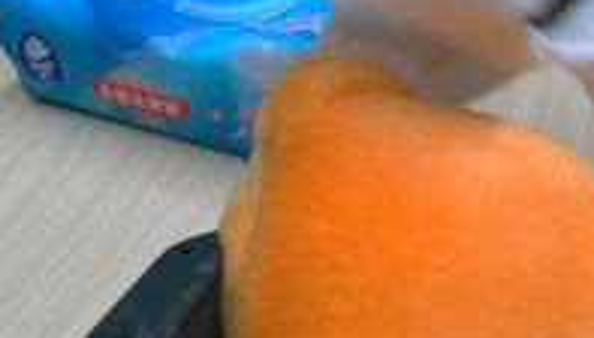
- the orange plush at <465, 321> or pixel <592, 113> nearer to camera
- It looks like the orange plush at <465, 321> is nearer.
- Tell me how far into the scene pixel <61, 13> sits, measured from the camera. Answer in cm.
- Estimated at 33.3 centimetres.
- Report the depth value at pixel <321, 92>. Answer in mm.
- Roughly 100 millimetres from the viewpoint.
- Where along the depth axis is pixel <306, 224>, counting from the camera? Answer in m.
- Its depth is about 0.088 metres.
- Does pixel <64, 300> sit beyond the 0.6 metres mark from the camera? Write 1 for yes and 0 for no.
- 0
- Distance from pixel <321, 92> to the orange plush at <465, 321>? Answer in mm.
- I get 42 millimetres.
